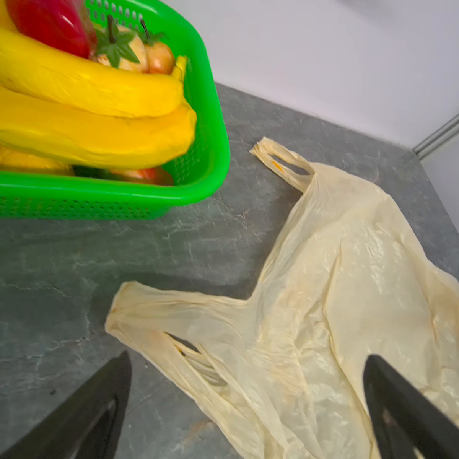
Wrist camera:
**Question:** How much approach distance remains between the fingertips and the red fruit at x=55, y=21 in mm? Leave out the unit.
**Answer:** 159

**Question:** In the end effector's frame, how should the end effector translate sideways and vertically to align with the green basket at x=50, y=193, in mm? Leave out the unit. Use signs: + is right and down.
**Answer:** -117, -32

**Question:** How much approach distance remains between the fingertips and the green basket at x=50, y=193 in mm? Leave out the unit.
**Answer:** 94

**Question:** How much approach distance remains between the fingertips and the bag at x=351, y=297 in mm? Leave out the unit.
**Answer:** 201

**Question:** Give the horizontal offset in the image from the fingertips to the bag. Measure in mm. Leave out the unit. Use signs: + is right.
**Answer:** +150

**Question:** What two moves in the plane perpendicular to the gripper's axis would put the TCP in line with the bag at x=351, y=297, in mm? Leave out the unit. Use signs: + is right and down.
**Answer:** +150, +142

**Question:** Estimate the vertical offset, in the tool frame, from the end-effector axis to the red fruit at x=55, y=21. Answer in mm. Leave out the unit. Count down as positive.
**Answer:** -126

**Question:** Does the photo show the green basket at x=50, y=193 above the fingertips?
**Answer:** yes

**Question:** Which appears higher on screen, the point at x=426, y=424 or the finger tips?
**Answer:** the finger tips

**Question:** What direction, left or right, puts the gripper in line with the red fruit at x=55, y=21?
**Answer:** left

